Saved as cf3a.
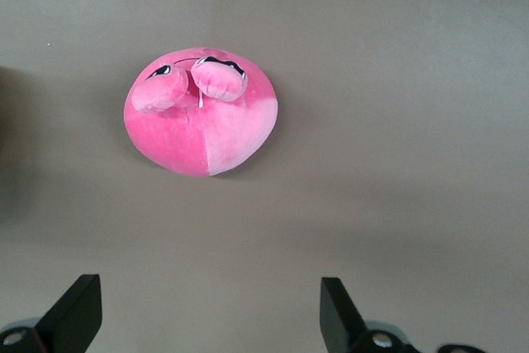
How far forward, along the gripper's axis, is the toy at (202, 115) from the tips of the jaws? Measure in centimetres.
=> I'd say 24.1 cm.
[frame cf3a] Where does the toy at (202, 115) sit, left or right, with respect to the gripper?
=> I'd say left.
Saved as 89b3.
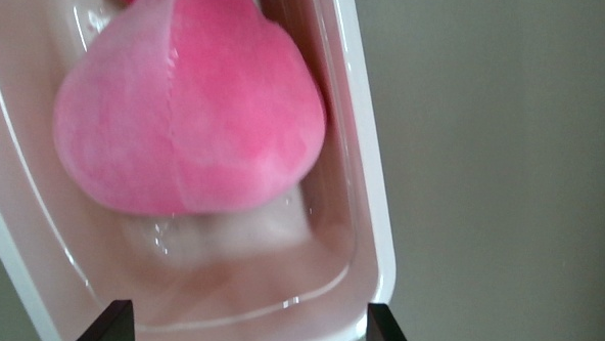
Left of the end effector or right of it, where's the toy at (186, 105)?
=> Going by the photo, left.
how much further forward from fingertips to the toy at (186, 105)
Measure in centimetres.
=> 6.9 cm more.
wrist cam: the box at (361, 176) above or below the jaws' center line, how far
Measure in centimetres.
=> Jog 4.4 cm up.
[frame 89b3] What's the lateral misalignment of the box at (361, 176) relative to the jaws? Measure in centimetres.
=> It's 6.3 cm right.
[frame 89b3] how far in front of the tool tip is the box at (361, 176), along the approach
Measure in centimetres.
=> 9.1 cm from the fingertips.
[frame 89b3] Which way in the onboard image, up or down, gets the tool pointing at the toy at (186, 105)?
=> In the picture, up.
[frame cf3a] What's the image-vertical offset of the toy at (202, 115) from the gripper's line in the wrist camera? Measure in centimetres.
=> Estimate: 6.9 cm up.
